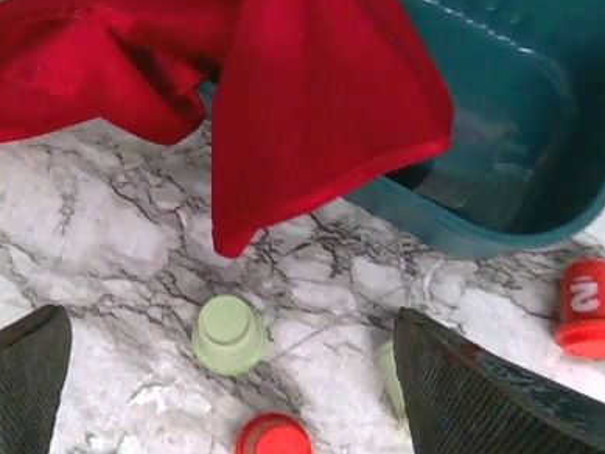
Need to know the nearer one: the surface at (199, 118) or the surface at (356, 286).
The surface at (199, 118).
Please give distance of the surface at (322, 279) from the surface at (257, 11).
Approximately 14.1 centimeters.
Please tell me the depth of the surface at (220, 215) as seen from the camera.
Approximately 24.1 centimeters.
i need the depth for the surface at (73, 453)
Approximately 28.0 centimeters.
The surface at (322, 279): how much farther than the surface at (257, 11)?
Approximately 8.3 centimeters.
